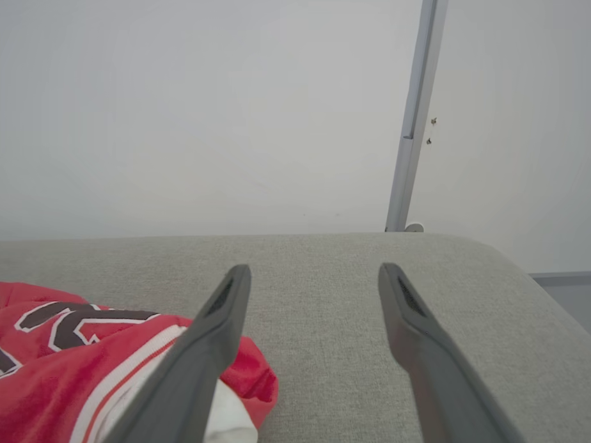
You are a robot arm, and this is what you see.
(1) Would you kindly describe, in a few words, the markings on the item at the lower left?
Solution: Black shapes outlined in white, plus white bands
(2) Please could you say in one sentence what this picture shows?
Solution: Two dark gripper fingers are seen over a grey surface with a crumpled red, white and black cloth on the left, and a pale wall and a grey post behind.
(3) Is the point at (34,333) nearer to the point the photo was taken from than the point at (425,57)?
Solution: Yep.
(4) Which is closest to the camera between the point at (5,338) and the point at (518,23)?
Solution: The point at (5,338).
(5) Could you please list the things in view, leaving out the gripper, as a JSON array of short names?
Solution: ["red, white and black cloth", "grey flat surface", "pale wall", "grey post"]
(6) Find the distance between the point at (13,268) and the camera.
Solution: 14.7 inches.
